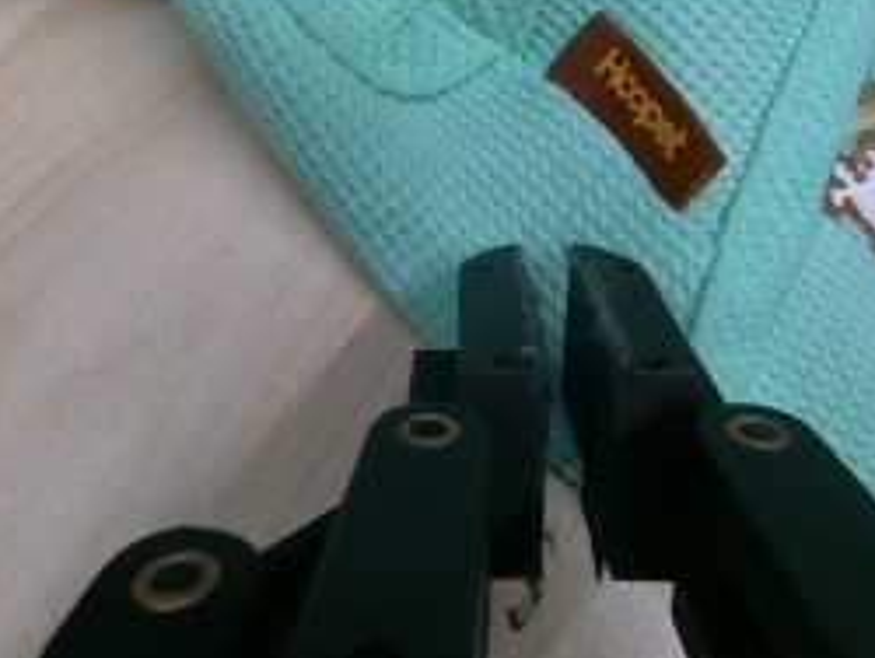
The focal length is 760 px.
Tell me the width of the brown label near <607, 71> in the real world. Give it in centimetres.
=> Approximately 1.0 centimetres.
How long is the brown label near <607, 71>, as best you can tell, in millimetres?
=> Approximately 26 millimetres.
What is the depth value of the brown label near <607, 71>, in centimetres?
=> Approximately 10.2 centimetres.
